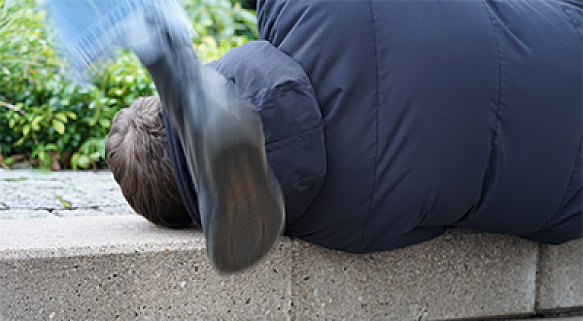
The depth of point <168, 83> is 96.9 centimetres.
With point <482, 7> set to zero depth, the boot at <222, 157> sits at -37.0 centimetres.
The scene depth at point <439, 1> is 132.2 centimetres.
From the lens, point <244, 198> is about 100.1 centimetres away.
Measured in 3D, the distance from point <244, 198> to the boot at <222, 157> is 6.9 centimetres.
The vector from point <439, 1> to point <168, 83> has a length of 56.8 centimetres.
